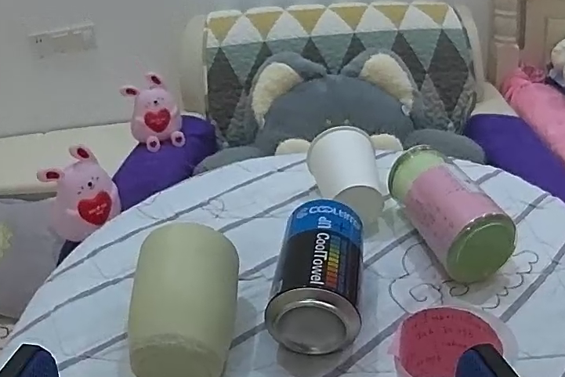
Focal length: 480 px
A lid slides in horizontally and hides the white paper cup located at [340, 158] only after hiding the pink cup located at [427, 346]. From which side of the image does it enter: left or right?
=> right
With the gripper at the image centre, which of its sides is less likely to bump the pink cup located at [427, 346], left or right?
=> left
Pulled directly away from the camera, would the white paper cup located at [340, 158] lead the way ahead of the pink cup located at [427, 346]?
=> yes
